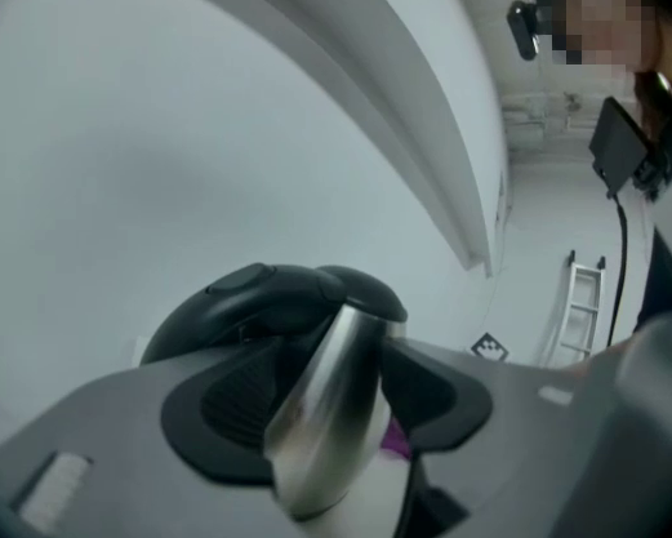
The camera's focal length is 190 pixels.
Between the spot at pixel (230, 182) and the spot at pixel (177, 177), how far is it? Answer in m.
0.075 meters
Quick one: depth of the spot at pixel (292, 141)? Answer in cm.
27.6 centimeters
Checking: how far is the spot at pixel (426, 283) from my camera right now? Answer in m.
0.761 meters
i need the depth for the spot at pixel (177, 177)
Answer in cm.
19.8 centimeters
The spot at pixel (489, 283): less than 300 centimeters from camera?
yes
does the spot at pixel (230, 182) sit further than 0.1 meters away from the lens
yes
